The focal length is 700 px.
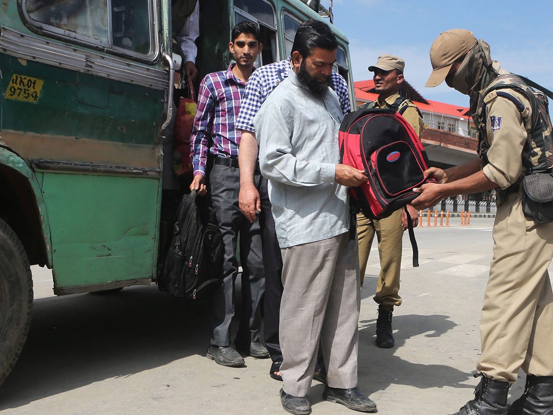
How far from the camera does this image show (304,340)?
11.8 ft

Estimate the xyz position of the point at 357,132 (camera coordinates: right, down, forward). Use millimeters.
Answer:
(416, -385, 3556)

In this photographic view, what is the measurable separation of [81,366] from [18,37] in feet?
6.56

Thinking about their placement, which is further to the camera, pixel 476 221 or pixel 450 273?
pixel 476 221

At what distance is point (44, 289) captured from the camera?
7.26m

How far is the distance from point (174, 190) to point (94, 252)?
3.67 feet

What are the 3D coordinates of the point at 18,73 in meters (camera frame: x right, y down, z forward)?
(-1.22, -0.64, 3.38)

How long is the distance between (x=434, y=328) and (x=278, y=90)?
3101 mm

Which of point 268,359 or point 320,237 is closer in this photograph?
point 320,237

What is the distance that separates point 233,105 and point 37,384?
2.00 m

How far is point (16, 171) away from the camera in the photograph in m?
3.40

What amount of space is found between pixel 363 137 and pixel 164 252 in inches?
66.9

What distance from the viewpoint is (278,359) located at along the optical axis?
427 cm

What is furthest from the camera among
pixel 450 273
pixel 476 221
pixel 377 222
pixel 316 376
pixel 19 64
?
pixel 476 221

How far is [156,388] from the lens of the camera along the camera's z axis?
3.87 metres

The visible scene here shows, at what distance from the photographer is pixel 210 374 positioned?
421 cm

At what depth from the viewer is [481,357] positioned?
11.0 feet

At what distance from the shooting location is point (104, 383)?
395 centimetres

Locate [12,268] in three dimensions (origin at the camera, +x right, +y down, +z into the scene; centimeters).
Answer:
(-124, 28, 341)

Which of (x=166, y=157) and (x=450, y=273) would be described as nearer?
(x=166, y=157)

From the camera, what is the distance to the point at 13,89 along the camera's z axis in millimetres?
3360

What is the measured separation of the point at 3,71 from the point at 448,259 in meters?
9.69

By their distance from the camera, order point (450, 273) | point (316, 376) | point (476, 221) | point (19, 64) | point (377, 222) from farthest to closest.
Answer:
1. point (476, 221)
2. point (450, 273)
3. point (377, 222)
4. point (316, 376)
5. point (19, 64)
